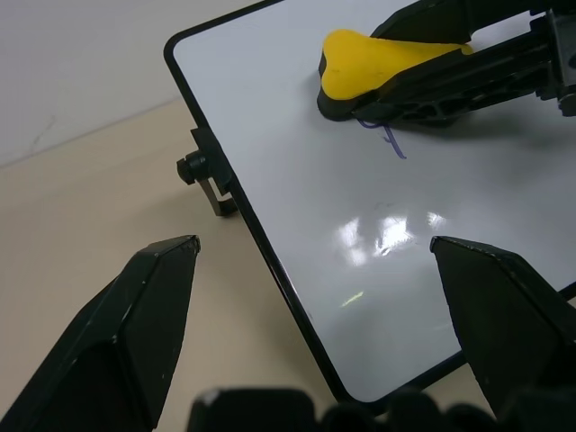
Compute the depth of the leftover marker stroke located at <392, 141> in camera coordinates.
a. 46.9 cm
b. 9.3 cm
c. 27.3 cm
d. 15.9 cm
d. 15.9 cm
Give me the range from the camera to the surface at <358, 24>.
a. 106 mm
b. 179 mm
b. 179 mm
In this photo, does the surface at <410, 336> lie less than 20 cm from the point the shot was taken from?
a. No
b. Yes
b. Yes
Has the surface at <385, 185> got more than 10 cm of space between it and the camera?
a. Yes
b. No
a. Yes
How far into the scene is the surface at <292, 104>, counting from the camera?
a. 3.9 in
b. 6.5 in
b. 6.5 in
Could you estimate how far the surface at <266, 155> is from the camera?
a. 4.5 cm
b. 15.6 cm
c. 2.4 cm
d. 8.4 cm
b. 15.6 cm
